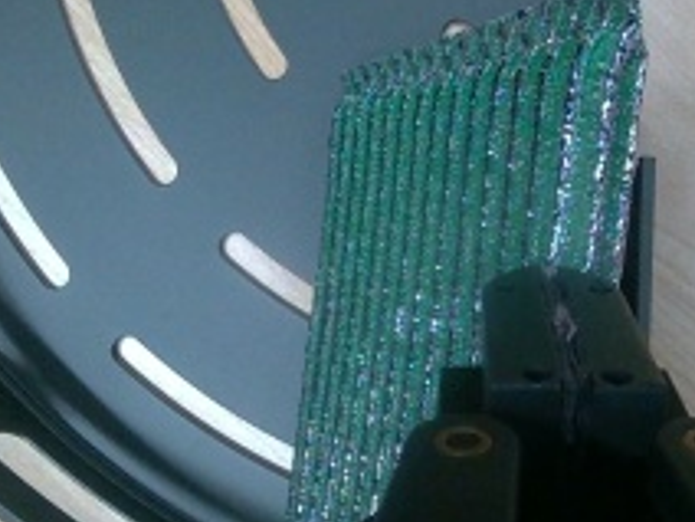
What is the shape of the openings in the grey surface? Elongated, curved slots with rounded ends.
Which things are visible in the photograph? A ribbed sparkly item, a slotted surface, a dark gripper and a pale wood-like surface.
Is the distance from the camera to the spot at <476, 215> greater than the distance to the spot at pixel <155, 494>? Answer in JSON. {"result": false}
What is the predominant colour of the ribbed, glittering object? The ribbed, glittering object is predominantly green.
